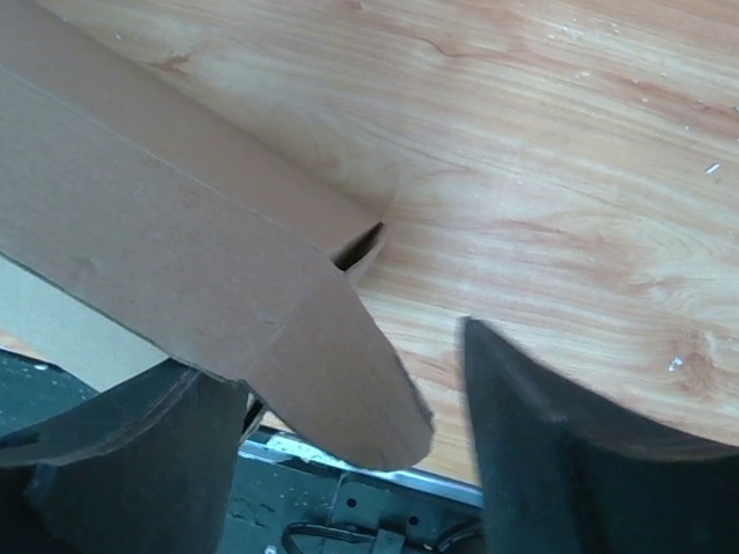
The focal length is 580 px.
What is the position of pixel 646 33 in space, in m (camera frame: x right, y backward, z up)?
(0.154, -0.322, 0.136)

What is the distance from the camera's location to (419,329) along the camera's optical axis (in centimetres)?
35.6

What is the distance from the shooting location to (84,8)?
13.16 inches

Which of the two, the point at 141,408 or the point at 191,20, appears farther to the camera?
the point at 191,20

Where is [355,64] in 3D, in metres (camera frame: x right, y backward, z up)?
(-0.008, -0.333, 0.123)

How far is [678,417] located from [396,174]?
0.740ft

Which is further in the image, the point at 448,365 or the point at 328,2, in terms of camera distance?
the point at 448,365

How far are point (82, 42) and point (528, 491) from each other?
333 millimetres

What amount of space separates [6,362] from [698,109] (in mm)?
450

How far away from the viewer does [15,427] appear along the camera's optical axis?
37.8 centimetres

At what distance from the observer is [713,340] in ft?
1.142

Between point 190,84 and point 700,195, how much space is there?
303 mm

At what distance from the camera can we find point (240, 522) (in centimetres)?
37.5

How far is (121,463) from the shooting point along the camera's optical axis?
0.238 ft

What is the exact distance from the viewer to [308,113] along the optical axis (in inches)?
13.32

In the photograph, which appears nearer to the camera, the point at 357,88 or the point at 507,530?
the point at 507,530

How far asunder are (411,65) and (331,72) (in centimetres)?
4.6

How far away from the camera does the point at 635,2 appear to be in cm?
32.0

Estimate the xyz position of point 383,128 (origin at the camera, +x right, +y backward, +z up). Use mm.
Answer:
(8, -338, 87)

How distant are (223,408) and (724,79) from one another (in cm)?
33.5

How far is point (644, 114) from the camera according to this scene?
329 millimetres

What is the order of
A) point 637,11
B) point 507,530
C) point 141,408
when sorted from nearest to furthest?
point 141,408 < point 507,530 < point 637,11

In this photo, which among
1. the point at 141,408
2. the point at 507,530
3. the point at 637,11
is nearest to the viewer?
the point at 141,408
